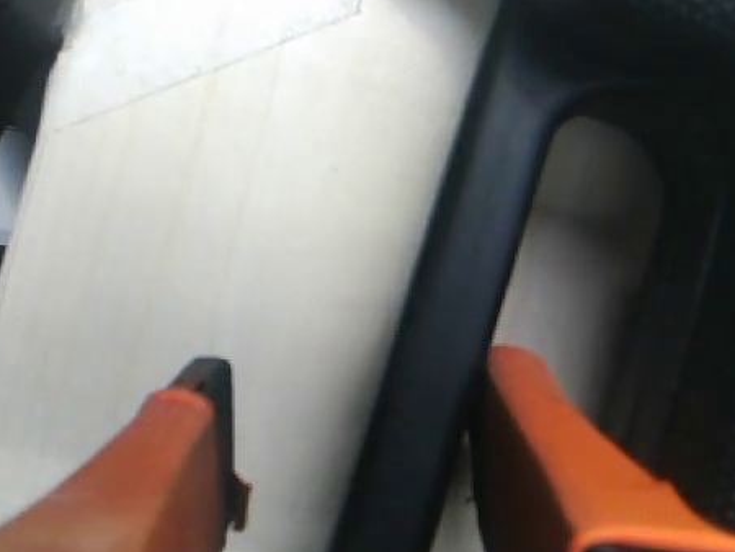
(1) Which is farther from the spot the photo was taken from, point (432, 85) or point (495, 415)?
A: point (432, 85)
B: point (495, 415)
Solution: A: point (432, 85)
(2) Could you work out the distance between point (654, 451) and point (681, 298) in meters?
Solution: 0.024m
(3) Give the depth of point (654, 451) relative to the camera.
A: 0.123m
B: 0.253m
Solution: A: 0.123m
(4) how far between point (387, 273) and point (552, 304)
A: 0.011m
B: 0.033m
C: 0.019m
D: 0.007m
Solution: B: 0.033m
